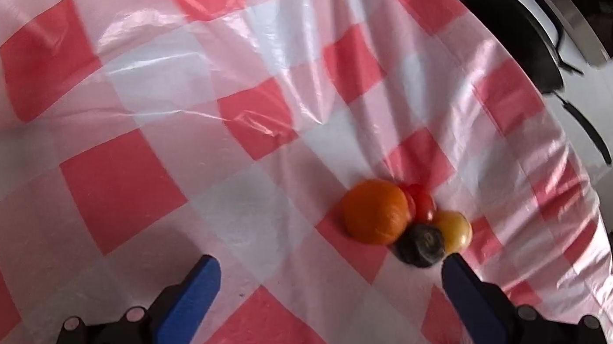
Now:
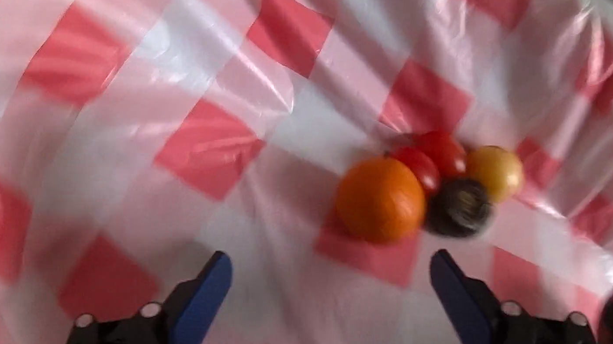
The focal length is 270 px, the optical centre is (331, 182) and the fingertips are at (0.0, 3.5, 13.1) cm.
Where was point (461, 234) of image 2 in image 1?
[416, 263]
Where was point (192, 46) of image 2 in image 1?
[287, 34]
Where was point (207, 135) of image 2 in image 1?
[263, 105]
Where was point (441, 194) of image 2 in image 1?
[413, 229]
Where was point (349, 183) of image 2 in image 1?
[358, 191]
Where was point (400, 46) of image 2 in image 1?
[423, 116]
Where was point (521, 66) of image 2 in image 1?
[500, 163]
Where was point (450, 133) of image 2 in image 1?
[429, 190]
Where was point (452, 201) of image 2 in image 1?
[420, 236]
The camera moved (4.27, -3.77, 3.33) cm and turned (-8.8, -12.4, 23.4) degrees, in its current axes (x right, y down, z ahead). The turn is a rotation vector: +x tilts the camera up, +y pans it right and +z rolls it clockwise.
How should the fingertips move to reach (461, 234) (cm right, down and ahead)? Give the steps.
In image 1: (416, 263)
Lens distortion: significant, but it mostly cancels in the depth
With the camera's turn undone = (416, 263) rotated by (8.8, 12.4, -23.4) degrees = (501, 171)
Disparity in y = 171 - 234 = -63 px
Pixels from centre = 171 - 182 = -11 px
Depth = (focal length × move down - pixels from centre × move ahead) / disparity = (270 × (-3.77) - (-11) × 3.33) / (-63) = (-1017.9 - (-36.63)) / (-63) = -981.27 / (-63) = 15.6 cm
Right of the camera ≈ 8.3 cm
Down from the camera ≈ 3.3 cm
Offset = (right, down, depth) - fingertips = (8.3, 3.3, 15.6) - (0.0, 3.5, 13.1) = (8.3, -0.2, 2.5) cm
Would closing now pinch that exact spot? no
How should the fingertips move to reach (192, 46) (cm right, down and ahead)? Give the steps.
In image 1: (287, 34)
Lens distortion: too large to triangulate
Depth by eye ≈ 13.6 cm
Right of the camera ≈ -8.7 cm
Down from the camera ≈ -8.5 cm
Offset = (right, down, depth) - fingertips = (-8.7, -8.5, 13.6) - (0.0, 3.5, 13.1) = (-8.7, -12.0, 0.5) cm
Would closing now pinch that exact spot? no
